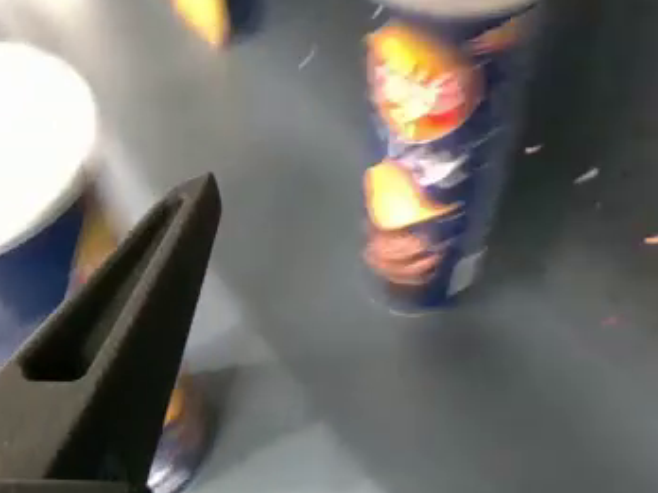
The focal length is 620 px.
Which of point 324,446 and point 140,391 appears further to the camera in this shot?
point 324,446

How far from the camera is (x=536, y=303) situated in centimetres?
36.6

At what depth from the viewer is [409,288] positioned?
13.68 inches

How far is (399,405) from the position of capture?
340 mm

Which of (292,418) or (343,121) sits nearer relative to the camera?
(292,418)

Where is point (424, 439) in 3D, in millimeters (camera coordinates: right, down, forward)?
(51, 102, 328)

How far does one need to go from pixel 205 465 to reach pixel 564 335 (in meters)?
0.209

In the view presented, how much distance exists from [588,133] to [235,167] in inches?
9.99

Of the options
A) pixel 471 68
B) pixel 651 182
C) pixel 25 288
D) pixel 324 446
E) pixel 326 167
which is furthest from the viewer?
pixel 326 167

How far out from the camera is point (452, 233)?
30.6cm

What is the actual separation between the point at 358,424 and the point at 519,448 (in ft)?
0.282

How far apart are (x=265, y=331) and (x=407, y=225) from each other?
0.384 feet

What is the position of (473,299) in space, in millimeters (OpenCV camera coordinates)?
(89, 33, 372)

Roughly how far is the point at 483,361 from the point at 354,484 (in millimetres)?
97

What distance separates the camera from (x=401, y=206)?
0.978 feet

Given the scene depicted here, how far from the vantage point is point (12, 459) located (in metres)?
0.070

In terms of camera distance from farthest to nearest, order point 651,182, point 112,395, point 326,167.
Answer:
point 326,167, point 651,182, point 112,395

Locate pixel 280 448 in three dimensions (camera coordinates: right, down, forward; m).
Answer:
(-0.023, 0.104, 0.330)

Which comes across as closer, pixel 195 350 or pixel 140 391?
pixel 140 391

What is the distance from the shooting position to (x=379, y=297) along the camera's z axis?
379 mm

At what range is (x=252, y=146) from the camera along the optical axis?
46.7 cm

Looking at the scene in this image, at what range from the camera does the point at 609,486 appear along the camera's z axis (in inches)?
11.95

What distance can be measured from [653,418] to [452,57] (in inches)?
9.14
